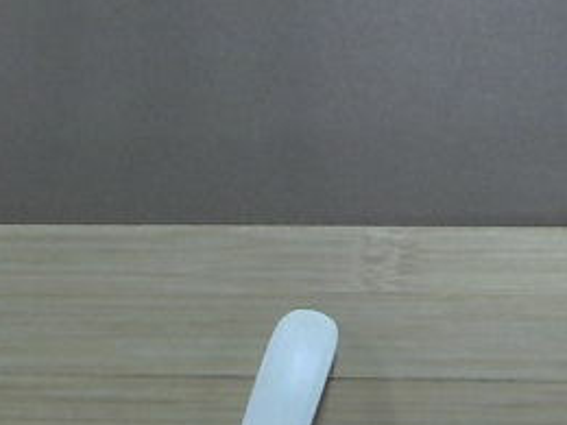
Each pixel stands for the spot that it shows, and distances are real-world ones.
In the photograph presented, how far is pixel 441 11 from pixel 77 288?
0.139 meters

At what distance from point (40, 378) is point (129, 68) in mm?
98

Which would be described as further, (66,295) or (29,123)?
(29,123)

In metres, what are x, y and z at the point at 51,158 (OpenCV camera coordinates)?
(-0.070, -0.017, 0.313)

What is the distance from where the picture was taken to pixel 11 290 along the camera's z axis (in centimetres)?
28.7

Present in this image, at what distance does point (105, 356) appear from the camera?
0.280m

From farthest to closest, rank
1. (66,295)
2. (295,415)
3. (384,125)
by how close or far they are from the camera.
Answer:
(384,125), (66,295), (295,415)

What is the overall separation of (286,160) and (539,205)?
7.7 cm

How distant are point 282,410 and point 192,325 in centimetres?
3.8

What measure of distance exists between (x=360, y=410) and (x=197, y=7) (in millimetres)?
137

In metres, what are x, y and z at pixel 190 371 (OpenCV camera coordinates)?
(-0.024, 0.042, 0.277)

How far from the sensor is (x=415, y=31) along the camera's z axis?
0.313m

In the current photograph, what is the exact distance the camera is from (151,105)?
1.033 feet

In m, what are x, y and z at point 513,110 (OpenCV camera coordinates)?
(0.071, -0.031, 0.304)

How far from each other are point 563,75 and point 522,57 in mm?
14

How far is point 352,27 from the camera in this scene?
316 mm

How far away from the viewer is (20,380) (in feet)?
0.919

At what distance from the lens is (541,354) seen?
0.269 m

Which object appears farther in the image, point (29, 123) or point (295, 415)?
point (29, 123)

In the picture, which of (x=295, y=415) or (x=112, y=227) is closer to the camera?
(x=295, y=415)

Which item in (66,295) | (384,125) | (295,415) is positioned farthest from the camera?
(384,125)

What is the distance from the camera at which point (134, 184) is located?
0.309 metres

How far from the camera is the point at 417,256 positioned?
10.98 inches
